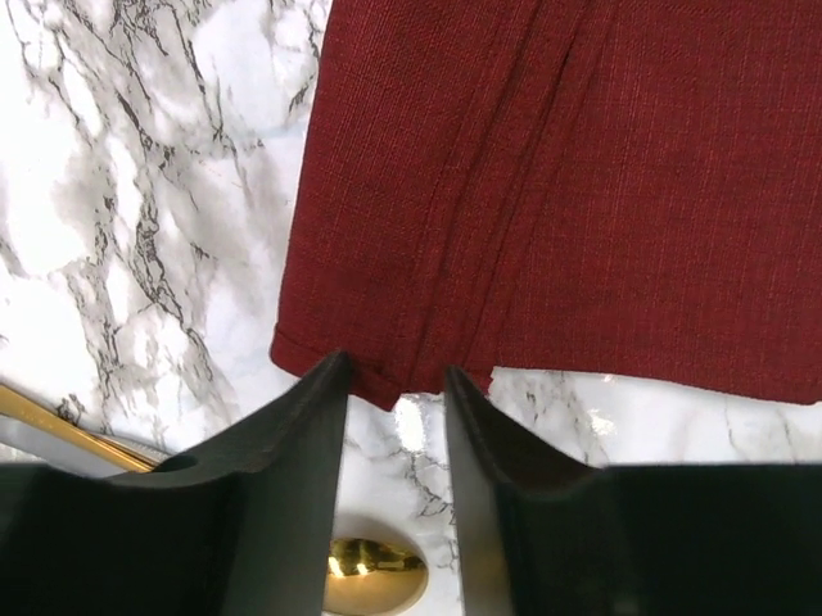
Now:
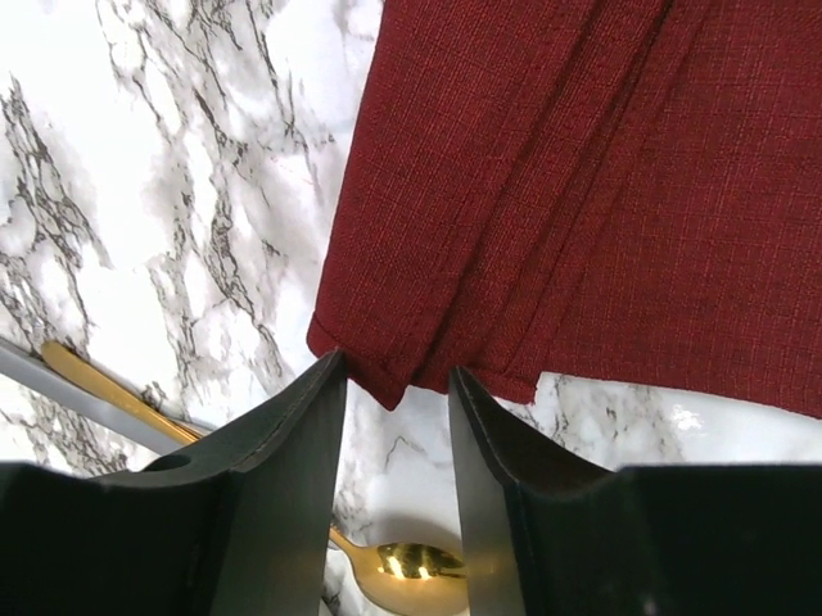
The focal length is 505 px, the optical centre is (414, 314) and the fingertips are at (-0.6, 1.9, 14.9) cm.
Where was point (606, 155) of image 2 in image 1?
[533, 163]
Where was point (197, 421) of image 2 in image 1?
[120, 433]
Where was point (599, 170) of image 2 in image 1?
[527, 175]
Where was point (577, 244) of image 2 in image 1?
[514, 243]
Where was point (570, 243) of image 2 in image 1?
[508, 242]
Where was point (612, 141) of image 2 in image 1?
[536, 150]
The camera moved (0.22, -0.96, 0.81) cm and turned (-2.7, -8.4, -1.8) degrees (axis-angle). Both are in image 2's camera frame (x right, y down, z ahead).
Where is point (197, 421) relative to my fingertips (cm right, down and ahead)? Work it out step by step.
In image 1: (120, 433)
Lens distortion: small
With the camera's turn undone = (120, 433) rotated by (2.7, 8.4, 1.8) degrees = (211, 393)
Shift in y = 393 - 421 = -28 px
Pixels from centre = 393 - 314 = 79 px
Depth = (focal length · move down - pixels from centre · move ahead) / shift = (505 · (-0.96) - 79 · 0.81) / (-28) = (-484.8 - 63.99) / (-28) = -548.79 / (-28) = 19.6 cm
Right of the camera = (x - centre x) · depth / focal length = (197 - 414) · 19.6 / 505 = -8.4 cm
Down from the camera = (y - centre y) · depth / focal length = (421 - 314) · 19.6 / 505 = 4.2 cm
From the fingertips = (right, down, depth) - fingertips = (-8.4, 4.2, 19.6) - (-0.6, 1.9, 14.9) = (-7.8, 2.3, 4.7) cm
Between the fingers? no
